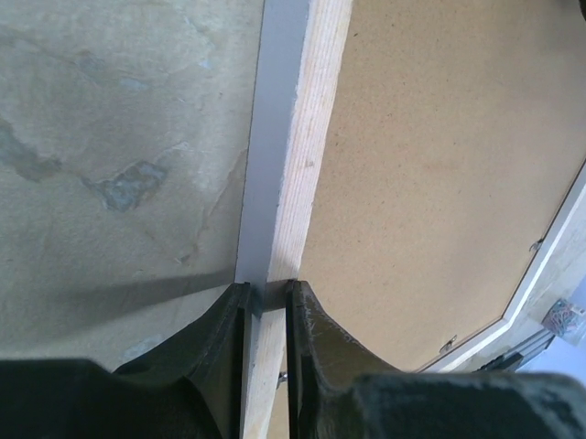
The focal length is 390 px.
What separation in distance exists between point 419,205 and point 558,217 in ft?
0.786

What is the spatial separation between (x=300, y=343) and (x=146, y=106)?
73 mm

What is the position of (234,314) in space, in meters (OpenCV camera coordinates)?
(-0.016, 0.026, 0.108)

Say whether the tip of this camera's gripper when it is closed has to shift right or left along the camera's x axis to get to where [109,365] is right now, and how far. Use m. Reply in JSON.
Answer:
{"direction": "left", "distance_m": 0.057}

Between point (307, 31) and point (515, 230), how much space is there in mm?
284

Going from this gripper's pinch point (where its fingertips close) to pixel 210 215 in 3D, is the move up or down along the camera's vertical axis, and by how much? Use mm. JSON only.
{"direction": "up", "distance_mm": 28}

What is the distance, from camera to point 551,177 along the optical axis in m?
0.316

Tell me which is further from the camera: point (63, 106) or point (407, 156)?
point (407, 156)

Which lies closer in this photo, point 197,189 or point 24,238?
point 24,238

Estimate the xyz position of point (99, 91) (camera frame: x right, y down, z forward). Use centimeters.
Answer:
(-4.8, -3.1, 9.6)

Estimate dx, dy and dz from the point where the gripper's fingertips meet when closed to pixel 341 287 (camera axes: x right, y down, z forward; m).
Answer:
(0.033, 0.008, 0.053)

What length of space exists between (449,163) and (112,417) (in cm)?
20.7

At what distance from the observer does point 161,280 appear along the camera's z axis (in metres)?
0.135

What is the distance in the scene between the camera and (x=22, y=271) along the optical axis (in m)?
0.105

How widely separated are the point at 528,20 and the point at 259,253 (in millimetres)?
178

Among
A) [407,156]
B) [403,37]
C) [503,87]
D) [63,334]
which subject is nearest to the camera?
[63,334]

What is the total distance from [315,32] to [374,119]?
56mm

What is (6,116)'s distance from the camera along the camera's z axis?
0.287 ft

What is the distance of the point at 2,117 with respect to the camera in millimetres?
87

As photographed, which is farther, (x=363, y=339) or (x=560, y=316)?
(x=560, y=316)

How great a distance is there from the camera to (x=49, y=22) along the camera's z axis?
84 mm

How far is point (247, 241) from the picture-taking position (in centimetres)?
14.4

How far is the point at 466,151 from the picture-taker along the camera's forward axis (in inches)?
8.49

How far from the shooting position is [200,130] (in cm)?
11.8

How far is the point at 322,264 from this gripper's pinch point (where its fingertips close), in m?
0.040

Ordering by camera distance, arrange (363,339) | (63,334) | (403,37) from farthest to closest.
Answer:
(363,339) > (403,37) > (63,334)

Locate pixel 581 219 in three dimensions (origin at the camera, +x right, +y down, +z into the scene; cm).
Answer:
(34.7, 0.1, 46.9)
